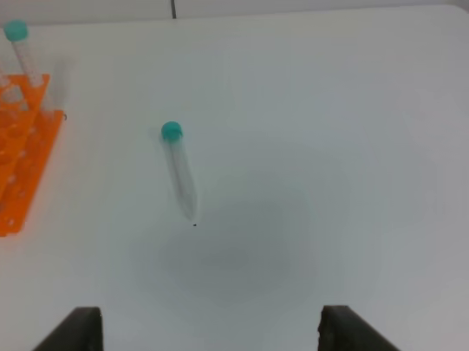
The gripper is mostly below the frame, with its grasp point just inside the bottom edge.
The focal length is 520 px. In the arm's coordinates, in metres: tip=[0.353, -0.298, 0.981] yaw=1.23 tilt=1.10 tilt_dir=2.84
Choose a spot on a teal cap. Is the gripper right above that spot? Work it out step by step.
Teal cap: at (15, 29)
Where the gripper would land: below the picture
Offset right in the picture ≈ -0.172 m
Offset up in the picture ≈ 0.381 m
Picture right, in the arm's axes = (cos(yaw), sin(yaw)) = (cos(1.23), sin(1.23)) = (0.334, 0.942)
Picture up, in the arm's axes = (-sin(yaw), cos(yaw)) = (-0.942, 0.334)
Move = offset right × picture right + offset up × picture up = -0.172 × (0.334, 0.942) + 0.381 × (-0.942, 0.334) = (-0.416, -0.035) m
New position = tip + move = (0.353, -0.298) + (-0.416, -0.035) = (-0.063, -0.333) m
Length of the move = √((-0.416)² + (-0.035)²) = 0.417 m
Lined up (within 0.02 m)? 0.417 ≥ 0.02, so no
